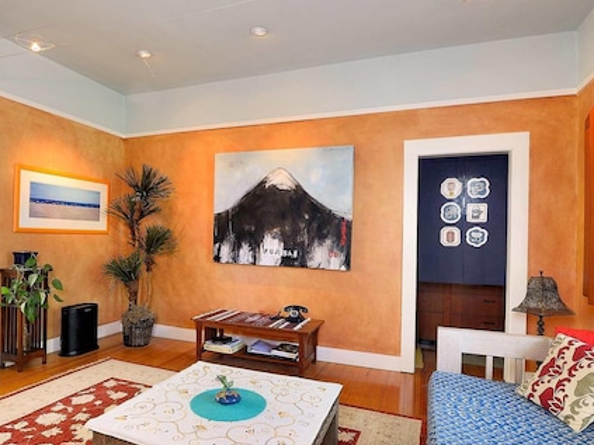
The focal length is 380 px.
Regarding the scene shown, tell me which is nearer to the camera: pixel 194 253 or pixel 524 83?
pixel 524 83

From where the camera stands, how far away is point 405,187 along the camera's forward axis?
154 inches

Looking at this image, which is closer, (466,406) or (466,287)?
(466,406)

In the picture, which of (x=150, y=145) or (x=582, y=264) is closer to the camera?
(x=582, y=264)

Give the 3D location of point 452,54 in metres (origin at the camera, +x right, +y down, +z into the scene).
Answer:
(1.44, -1.58, 3.83)

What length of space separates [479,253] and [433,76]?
6.83ft

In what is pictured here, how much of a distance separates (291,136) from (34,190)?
2772mm

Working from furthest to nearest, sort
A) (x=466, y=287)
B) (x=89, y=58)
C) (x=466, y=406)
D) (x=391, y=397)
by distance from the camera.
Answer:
(x=466, y=287), (x=89, y=58), (x=391, y=397), (x=466, y=406)

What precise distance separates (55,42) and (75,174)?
1374 millimetres

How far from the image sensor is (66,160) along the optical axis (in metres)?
4.09

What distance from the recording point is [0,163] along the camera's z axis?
3.41 metres

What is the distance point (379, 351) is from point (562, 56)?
3107 mm

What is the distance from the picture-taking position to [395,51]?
3.89 m

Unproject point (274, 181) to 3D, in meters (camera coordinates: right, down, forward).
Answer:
(-0.27, -0.45, 4.23)

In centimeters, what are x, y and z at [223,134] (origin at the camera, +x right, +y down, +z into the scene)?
(-89, -105, 451)

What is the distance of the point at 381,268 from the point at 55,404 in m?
3.09

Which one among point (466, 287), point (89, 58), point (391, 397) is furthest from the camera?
point (466, 287)

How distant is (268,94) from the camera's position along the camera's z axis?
4.34 metres

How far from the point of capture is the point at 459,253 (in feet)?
15.4

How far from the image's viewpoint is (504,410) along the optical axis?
2025 mm

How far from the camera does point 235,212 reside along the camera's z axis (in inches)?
172

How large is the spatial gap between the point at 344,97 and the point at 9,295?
3766 millimetres

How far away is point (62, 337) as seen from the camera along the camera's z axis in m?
3.75
